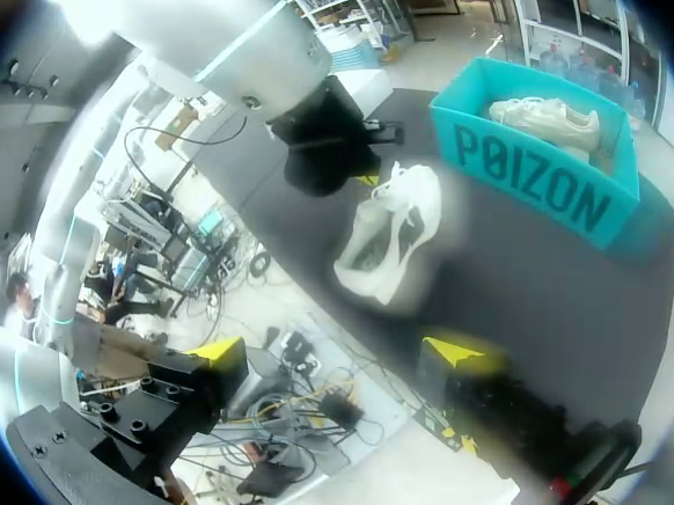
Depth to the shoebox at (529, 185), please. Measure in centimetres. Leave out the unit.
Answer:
31.8
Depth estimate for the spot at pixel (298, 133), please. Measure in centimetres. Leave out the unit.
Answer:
21.3
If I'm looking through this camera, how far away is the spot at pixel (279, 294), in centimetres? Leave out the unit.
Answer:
155.8
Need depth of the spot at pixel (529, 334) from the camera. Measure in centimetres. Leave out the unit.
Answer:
27.8
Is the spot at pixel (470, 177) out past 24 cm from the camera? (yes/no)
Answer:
Yes
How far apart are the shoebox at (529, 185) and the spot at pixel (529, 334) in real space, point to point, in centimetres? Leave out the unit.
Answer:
25.0
